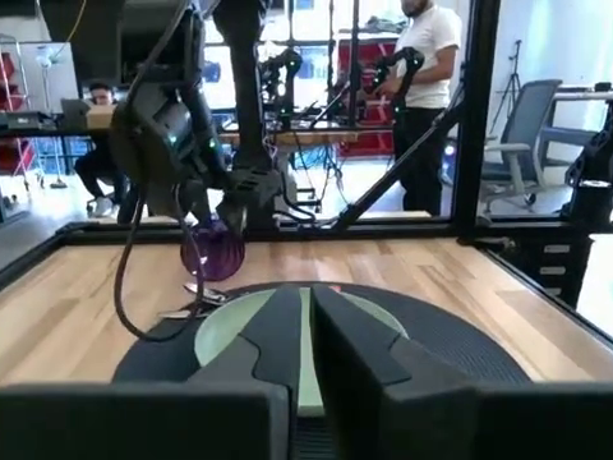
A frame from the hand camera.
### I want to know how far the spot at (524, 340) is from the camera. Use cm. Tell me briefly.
Approximately 44.5 cm.

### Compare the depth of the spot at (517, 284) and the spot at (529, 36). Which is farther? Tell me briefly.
Farther: the spot at (529, 36)

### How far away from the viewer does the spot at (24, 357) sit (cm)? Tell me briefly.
Close to 39.1 cm.

